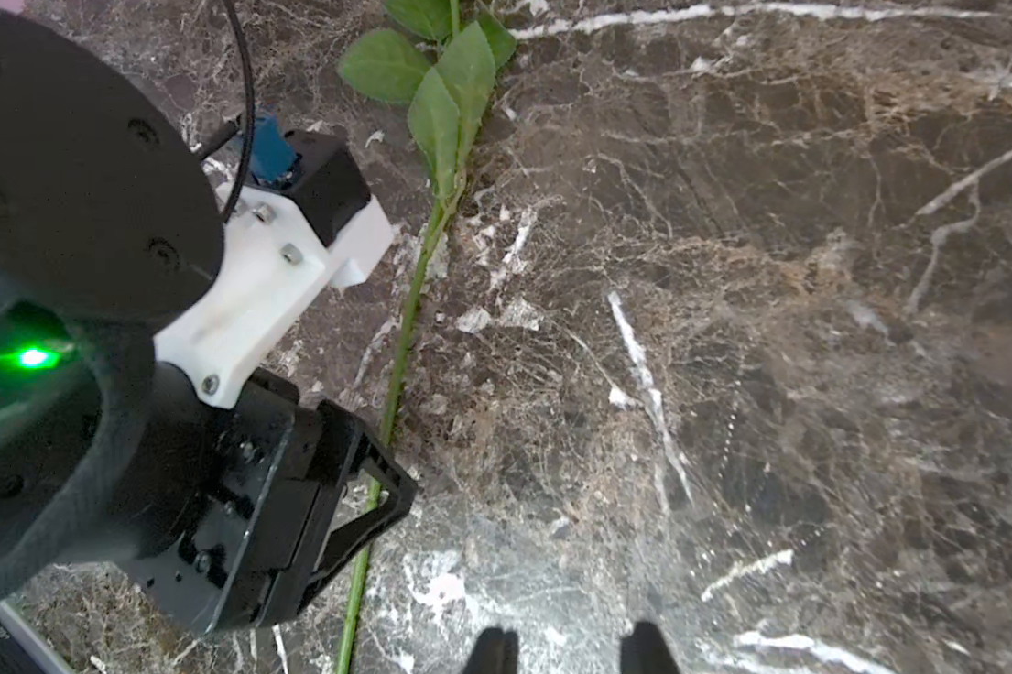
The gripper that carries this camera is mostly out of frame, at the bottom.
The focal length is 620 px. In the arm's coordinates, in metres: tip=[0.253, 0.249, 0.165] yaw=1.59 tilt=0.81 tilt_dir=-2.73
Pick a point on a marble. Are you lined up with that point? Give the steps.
Marble: at (927, 368)
Spot straight below the gripper: (713, 563)
Gap right in the image ≈ 0.079 m
Gap up in the image ≈ 0.064 m
Image right, in the arm's axes = (cos(yaw), sin(yaw)) = (cos(1.59), sin(1.59)) = (-0.019, 1.000)
Image up, in the arm's axes = (-sin(yaw), cos(yaw)) = (-1.000, -0.019)
Move = gap right × image right + gap up × image up = 0.079 × (-0.019, 1.000) + 0.064 × (-1.000, -0.019) = (-0.066, 0.078) m
New position = tip + move = (0.253, 0.249) + (-0.066, 0.078) = (0.187, 0.327) m
Length of the move = √((-0.066)² + 0.078²) = 0.102 m
Lined up (within 0.02 m)? 0.102 ≥ 0.02, so no
